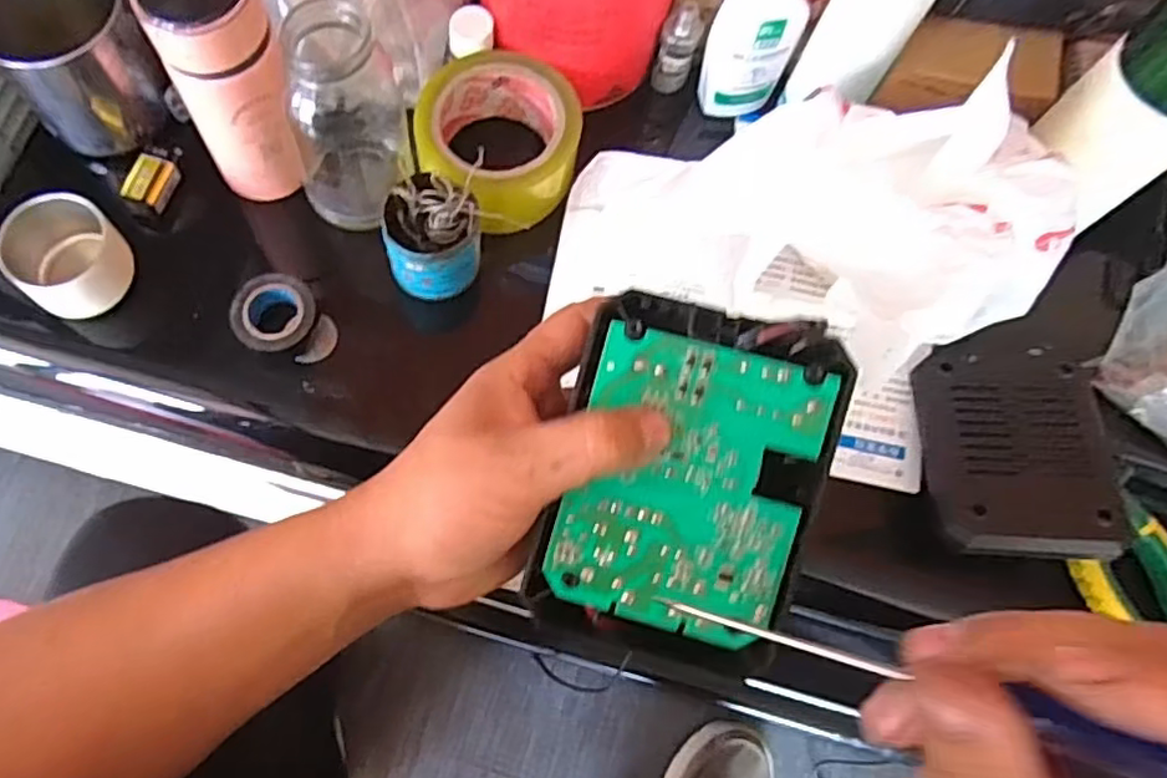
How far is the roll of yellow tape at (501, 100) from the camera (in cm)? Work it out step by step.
Endpoints: (498, 50), (498, 235)
Physical span ~ 12.0 cm
Span in the image = 235 - 50 = 185 px
Focal length ~ 720 px
Distance = focal length * physical span / span in the image = 720 * 12.0 / 185 = 46.7 cm
